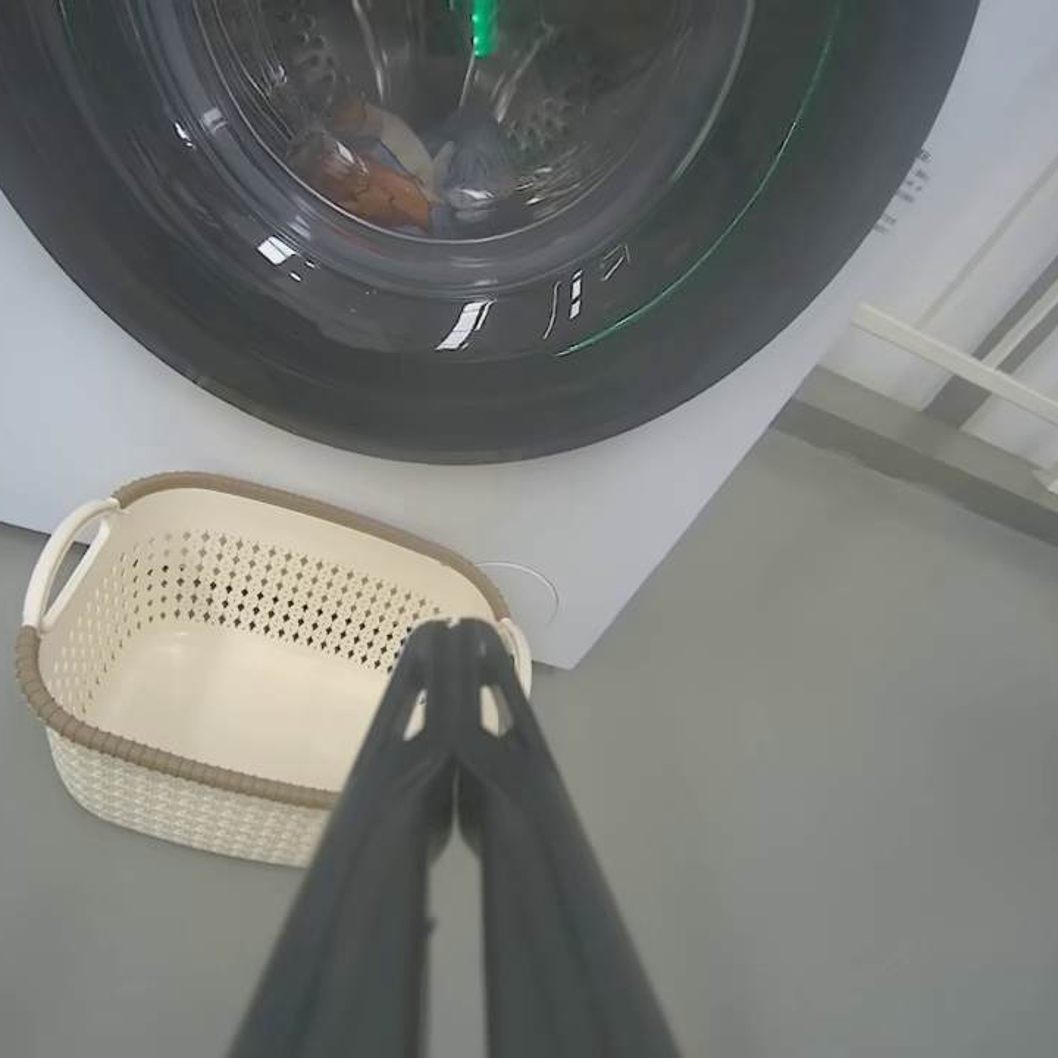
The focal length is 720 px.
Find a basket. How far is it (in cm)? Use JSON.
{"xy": [210, 648], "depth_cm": 56.1}
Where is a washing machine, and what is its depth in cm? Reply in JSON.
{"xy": [412, 259], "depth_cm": 43.2}
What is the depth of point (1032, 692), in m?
0.95
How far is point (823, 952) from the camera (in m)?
0.56
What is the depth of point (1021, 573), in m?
1.23
